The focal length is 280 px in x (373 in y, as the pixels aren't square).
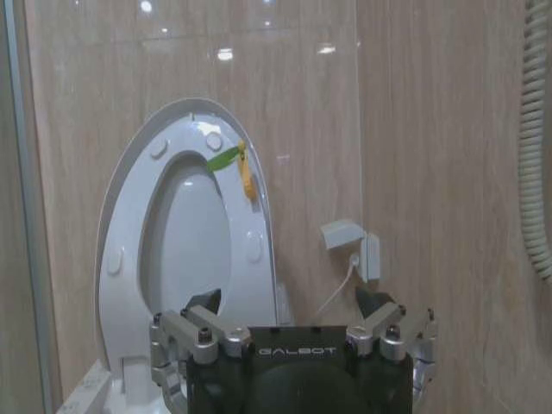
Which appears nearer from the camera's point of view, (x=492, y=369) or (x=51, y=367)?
(x=492, y=369)

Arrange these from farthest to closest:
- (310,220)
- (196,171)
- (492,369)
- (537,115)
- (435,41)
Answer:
1. (310,220)
2. (196,171)
3. (435,41)
4. (492,369)
5. (537,115)

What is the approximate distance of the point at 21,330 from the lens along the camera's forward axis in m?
0.850

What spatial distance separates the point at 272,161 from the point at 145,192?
386 millimetres

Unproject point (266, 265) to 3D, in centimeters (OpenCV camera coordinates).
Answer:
(-2.3, 8.2, 56.4)

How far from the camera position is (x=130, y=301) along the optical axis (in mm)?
564

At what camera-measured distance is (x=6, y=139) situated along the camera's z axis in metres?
0.852

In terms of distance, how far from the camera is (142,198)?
611mm

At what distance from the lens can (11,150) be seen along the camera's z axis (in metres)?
0.861

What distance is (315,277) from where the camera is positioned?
34.09 inches

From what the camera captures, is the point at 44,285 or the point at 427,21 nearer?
the point at 427,21

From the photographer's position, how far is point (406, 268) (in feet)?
2.037

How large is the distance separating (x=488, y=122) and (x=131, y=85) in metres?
0.944

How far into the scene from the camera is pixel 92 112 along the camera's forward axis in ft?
2.966

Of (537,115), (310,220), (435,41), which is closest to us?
(537,115)

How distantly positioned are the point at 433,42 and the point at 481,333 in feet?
1.168

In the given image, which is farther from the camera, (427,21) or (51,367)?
(51,367)

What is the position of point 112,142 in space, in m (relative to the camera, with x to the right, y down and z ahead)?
(-0.541, -0.166, 0.909)

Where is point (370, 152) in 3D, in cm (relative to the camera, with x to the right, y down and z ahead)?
(27.1, -12.9, 82.2)

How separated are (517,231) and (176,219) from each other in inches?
23.88

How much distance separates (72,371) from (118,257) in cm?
56.8

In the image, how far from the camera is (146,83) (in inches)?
35.24

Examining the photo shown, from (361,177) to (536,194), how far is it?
563 mm
